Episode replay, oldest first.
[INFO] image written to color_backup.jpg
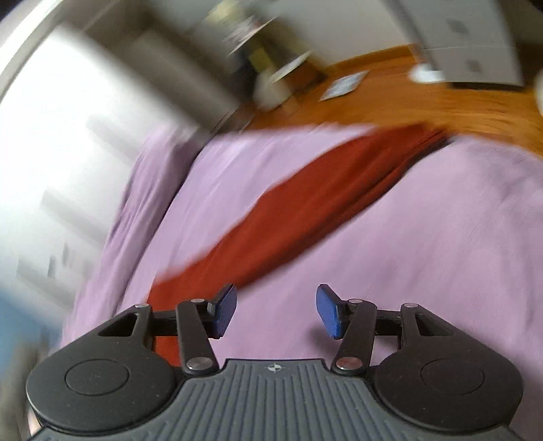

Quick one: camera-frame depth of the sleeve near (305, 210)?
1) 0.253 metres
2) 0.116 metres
1
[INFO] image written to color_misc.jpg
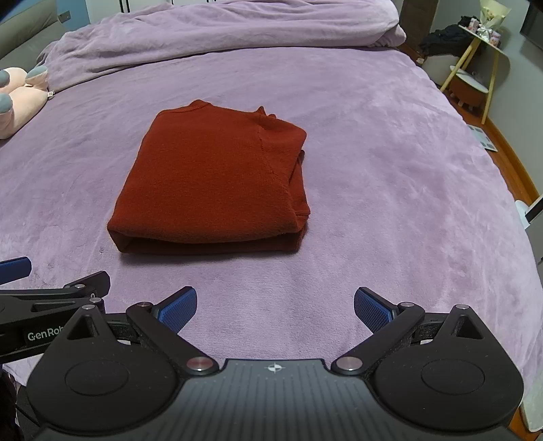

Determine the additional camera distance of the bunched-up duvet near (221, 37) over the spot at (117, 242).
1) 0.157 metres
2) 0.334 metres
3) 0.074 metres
2
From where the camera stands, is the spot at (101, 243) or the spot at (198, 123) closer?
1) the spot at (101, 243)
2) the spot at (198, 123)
1
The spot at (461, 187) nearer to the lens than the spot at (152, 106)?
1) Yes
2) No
1
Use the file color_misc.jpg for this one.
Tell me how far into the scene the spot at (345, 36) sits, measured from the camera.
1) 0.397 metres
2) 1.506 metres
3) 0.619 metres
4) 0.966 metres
3
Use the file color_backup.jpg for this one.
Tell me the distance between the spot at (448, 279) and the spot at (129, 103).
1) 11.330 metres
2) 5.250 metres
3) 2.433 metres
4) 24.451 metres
3
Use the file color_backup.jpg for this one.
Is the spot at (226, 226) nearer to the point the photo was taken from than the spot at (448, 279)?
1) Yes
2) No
2
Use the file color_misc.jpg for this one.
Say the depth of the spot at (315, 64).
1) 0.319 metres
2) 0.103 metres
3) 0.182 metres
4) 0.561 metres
4
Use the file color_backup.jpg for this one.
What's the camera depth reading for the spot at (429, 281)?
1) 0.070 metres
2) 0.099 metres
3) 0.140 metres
3
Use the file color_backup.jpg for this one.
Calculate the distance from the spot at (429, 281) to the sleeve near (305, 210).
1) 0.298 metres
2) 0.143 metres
2
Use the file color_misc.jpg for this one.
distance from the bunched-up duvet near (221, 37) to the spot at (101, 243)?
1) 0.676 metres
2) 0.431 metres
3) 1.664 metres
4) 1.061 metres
1
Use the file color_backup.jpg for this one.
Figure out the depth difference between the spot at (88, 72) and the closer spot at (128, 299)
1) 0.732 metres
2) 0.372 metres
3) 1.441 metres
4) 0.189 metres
1
